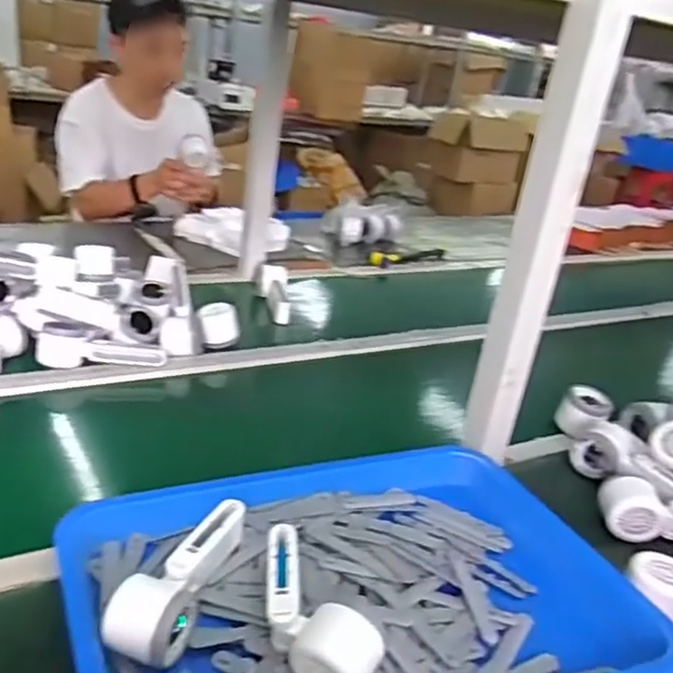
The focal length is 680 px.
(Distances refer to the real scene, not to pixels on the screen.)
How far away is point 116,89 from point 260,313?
847mm

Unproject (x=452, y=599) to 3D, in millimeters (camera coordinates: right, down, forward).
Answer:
(103, 237, 603)

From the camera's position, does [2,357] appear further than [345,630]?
Yes

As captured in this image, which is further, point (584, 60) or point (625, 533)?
point (625, 533)

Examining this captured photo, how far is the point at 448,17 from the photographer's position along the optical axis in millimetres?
1277

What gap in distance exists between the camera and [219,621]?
1.784 ft

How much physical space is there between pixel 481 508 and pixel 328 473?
0.558 feet

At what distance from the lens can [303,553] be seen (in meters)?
0.613

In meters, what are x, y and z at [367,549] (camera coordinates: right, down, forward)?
(0.028, 0.203, 0.636)

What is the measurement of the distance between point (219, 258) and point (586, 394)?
0.842 m

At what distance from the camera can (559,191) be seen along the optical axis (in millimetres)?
696

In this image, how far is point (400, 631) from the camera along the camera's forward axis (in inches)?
21.56

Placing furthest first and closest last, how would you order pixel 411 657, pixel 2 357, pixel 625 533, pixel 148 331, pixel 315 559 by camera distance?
pixel 148 331, pixel 2 357, pixel 625 533, pixel 315 559, pixel 411 657

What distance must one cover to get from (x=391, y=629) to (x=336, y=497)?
0.551ft

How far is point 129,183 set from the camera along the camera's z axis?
1717 mm

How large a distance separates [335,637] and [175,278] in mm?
704

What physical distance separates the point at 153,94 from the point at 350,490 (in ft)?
4.555

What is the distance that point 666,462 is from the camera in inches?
32.33

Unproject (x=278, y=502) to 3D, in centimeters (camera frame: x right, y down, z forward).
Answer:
(-5.8, 16.6, 66.4)

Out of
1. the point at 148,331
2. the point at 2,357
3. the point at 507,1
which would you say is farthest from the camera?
the point at 507,1

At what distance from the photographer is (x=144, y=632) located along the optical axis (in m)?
0.478

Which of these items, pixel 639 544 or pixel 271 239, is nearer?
pixel 639 544

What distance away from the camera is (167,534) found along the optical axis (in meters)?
0.626
